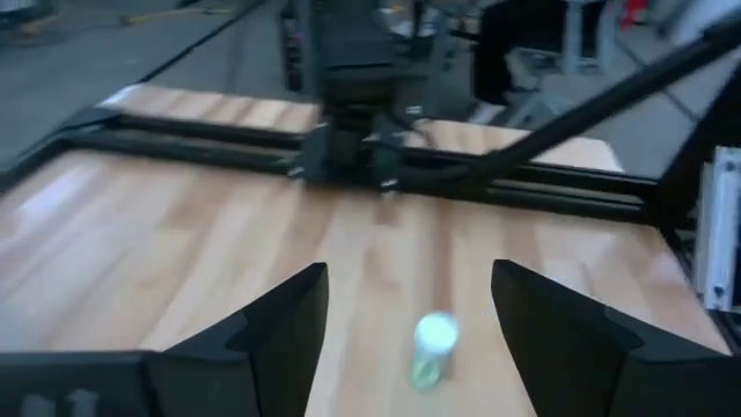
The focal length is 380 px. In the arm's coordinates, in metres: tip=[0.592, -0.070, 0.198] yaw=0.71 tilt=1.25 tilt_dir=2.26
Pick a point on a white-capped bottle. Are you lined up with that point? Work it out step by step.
White-capped bottle: pixel (432, 346)
Where the gripper would land if lowered straight down: below the image
Offset right in the image ≈ 0.036 m
Offset up in the image ≈ 0.059 m
Image right, in the arm's axes = (cos(yaw), sin(yaw)) = (cos(0.71), sin(0.71)) = (0.758, 0.652)
Image up, in the arm's axes = (-sin(yaw), cos(yaw)) = (-0.652, 0.758)
Move = offset right × image right + offset up × image up = 0.036 × (0.758, 0.652) + 0.059 × (-0.652, 0.758) = (-0.011, 0.068) m
Goal = tip + move = (0.592, -0.070) + (-0.011, 0.068) = (0.581, -0.002) m
Length of the move = √((-0.011)² + 0.068²) = 0.069 m
Lined up (within 0.02 m)? 0.069 ≥ 0.02, so no
